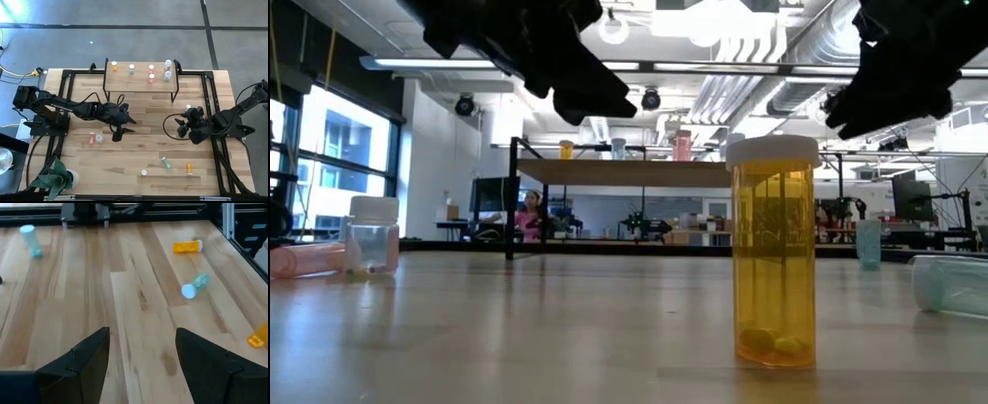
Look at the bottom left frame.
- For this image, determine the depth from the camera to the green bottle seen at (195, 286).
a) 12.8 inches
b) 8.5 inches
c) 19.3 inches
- a) 12.8 inches
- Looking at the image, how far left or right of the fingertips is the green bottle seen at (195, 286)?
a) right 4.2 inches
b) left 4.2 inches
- a) right 4.2 inches
